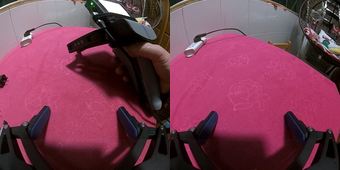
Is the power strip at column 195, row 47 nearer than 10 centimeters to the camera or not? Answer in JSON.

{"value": false}

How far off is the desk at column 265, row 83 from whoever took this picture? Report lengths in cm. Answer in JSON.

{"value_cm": 14.6}

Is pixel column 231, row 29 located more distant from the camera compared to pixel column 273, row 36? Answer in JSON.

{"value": false}

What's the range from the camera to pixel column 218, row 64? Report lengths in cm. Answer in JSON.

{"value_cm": 17.8}

